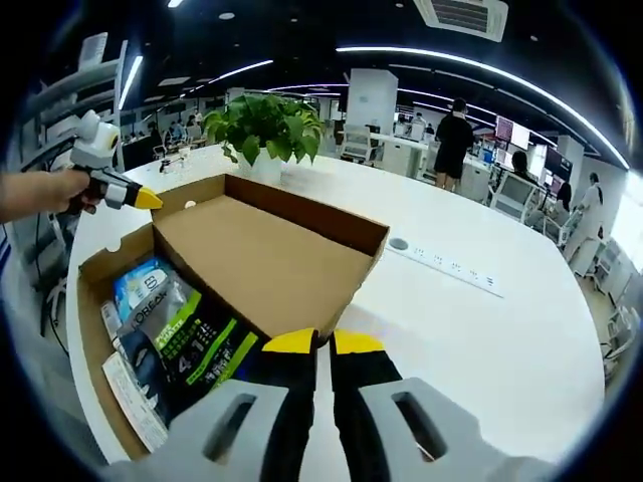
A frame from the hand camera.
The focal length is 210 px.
* **depth reading for the spot at 422,123:** 171.2 in
* **depth reading for the spot at 220,116:** 19.1 in
* **depth reading for the spot at 183,285:** 7.6 in
* **depth reading for the spot at 189,109:** 188.3 in
* **depth reading for the spot at 433,265:** 14.0 in
